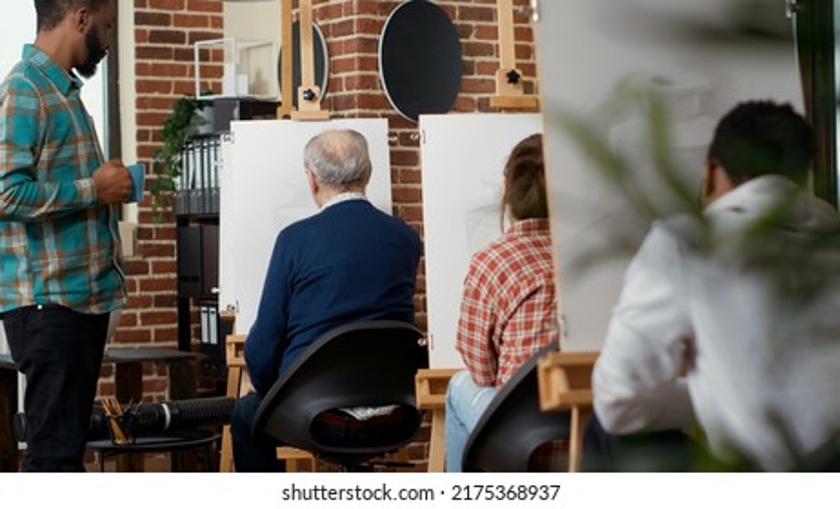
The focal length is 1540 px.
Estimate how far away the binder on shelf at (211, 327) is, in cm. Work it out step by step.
Edges: (211, 304), (210, 345)
True span ≈ 17.6 cm
Apparent span = √((211 - 210)² + (345 - 304)²) = 41 px
Depth = focal length × true span / apparent span = 1540 × 17.6 / 41 = 661.1 cm
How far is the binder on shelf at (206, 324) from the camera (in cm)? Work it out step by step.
Edges: (205, 305), (206, 343)
True span ≈ 16.6 cm
Apparent span = √((206 - 205)² + (343 - 305)²) = 38 px
Depth = focal length × true span / apparent span = 1540 × 16.6 / 38 = 672.7 cm
